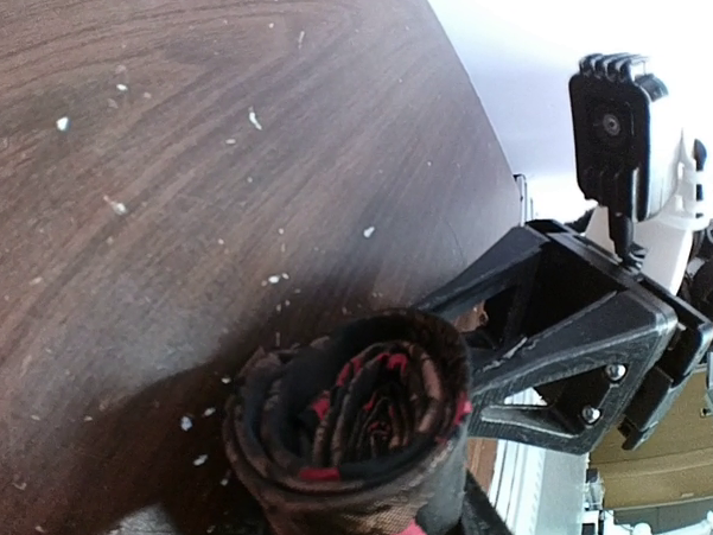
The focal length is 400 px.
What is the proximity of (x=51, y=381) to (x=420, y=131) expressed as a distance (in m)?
0.243

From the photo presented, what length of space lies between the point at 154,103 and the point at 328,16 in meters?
0.136

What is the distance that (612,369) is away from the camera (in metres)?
0.112

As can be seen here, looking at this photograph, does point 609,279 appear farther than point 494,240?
No

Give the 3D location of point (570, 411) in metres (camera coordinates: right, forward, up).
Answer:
(0.078, 0.126, -0.052)

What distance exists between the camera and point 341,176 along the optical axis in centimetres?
16.3

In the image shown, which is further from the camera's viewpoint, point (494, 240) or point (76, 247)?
point (494, 240)

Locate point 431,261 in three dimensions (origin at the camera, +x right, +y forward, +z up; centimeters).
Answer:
(4.1, 21.6, 0.3)

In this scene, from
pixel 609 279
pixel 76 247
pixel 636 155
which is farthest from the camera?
pixel 609 279

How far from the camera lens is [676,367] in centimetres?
10.8

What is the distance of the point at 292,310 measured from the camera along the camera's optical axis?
124mm

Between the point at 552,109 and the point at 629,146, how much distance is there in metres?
0.440

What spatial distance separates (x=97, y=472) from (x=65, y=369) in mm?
23

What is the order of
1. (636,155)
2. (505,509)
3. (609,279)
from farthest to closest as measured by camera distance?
(505,509) > (609,279) > (636,155)

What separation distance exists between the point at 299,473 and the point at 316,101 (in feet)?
0.480

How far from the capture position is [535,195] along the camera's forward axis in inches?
22.62

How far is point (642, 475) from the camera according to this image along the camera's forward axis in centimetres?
192.7

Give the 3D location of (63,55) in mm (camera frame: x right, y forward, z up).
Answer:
(-75, 74, 55)

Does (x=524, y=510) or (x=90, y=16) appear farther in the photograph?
(x=524, y=510)

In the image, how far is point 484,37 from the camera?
16.41 inches

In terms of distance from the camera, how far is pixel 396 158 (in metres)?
0.211

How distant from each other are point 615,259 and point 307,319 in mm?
126

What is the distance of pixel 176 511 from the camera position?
7.5cm
